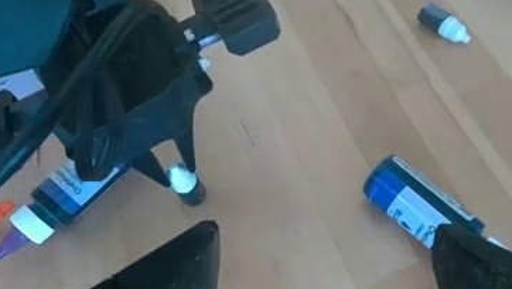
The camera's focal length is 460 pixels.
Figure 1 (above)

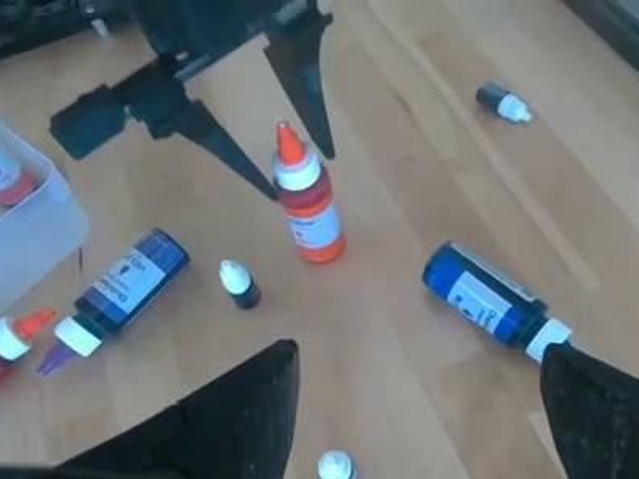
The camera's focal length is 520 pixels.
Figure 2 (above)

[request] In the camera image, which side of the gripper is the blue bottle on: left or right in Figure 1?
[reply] Right.
